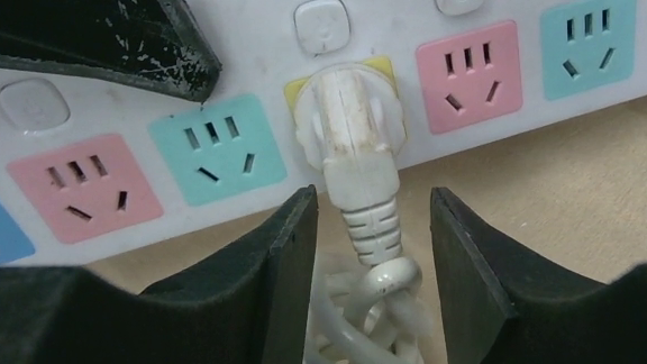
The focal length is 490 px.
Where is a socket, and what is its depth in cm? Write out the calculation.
Pixel: (82, 181)
Endpoints: (33, 205), (142, 172)
Apparent size = sqrt((142 - 33)^2 + (205 - 172)^2) = 114 px
True size ≈ 3.3 cm
Distance = focal length * true size / apparent size = 490 * 3.3 / 114 = 14.2 cm
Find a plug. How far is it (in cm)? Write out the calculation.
Pixel: (346, 110)
Endpoints: (327, 68), (401, 249)
Apparent size = sqrt((401 - 327)^2 + (249 - 68)^2) = 196 px
True size ≈ 5.4 cm
Distance = focal length * true size / apparent size = 490 * 5.4 / 196 = 13.5 cm
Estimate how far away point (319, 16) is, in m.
0.135
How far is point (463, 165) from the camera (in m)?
0.204
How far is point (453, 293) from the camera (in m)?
0.100
